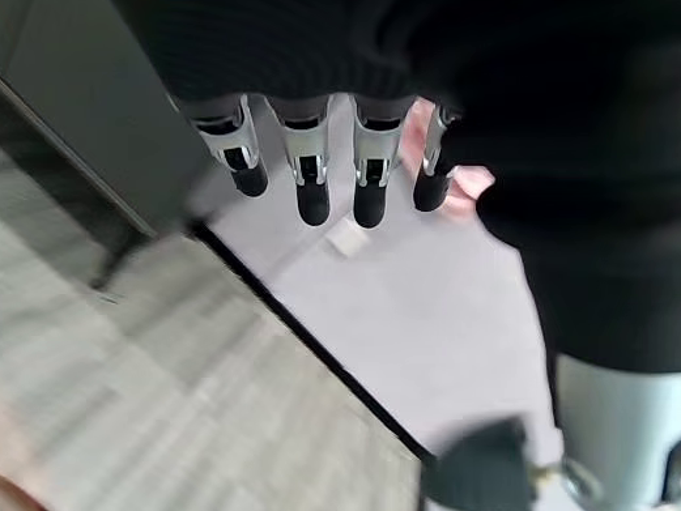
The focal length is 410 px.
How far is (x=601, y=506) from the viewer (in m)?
0.156

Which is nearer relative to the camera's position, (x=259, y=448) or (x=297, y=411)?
(x=259, y=448)

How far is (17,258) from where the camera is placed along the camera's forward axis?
2.573 ft

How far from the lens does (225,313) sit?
3.694ft

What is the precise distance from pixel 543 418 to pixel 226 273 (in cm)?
92.6

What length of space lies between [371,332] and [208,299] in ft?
1.497

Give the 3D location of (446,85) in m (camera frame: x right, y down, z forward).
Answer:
(0.017, -0.027, 0.069)

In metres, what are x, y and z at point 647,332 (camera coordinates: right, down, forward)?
(0.075, 0.019, 0.097)

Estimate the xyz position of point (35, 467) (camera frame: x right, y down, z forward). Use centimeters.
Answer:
(-45.5, 31.7, 58.7)

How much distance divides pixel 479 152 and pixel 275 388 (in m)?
1.111

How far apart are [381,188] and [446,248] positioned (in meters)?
0.805

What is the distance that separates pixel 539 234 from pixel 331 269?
0.953m

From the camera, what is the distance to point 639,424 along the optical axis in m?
0.120

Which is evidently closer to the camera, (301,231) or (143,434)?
(143,434)

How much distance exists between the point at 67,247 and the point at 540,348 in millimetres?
1105

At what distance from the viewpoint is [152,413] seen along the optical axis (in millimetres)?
782

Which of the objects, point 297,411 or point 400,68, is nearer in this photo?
point 400,68

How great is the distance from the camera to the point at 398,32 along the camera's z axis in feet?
0.211

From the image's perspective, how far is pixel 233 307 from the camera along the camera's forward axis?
1.131m

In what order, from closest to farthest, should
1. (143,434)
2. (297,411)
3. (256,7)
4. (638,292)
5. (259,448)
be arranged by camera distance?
(256,7), (638,292), (143,434), (259,448), (297,411)

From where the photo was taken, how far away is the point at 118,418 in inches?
28.56

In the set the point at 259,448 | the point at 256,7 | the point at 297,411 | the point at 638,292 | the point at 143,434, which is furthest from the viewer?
the point at 297,411

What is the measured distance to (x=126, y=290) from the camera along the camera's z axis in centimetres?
92.2
